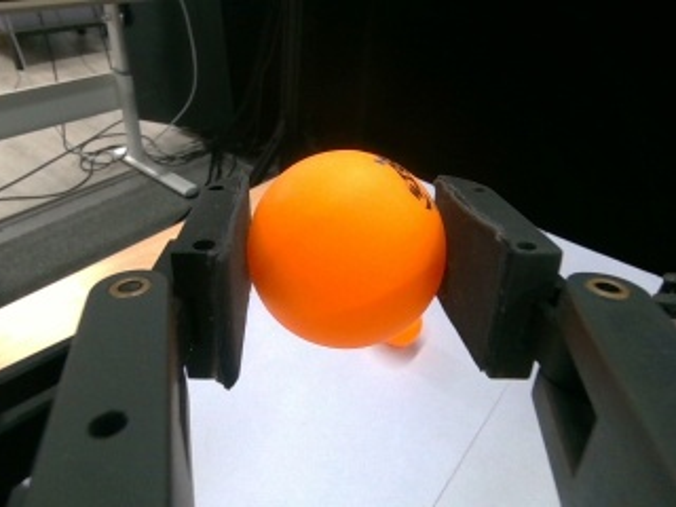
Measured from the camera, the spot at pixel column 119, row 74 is 178 centimetres away.
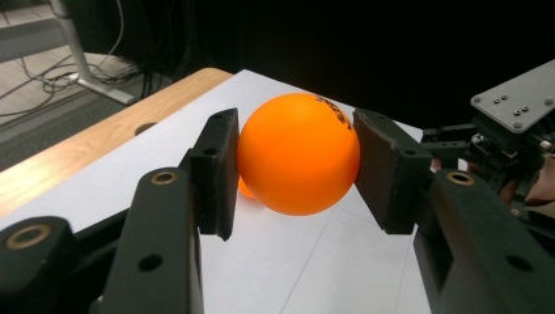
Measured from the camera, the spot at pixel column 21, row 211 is 31 centimetres away.
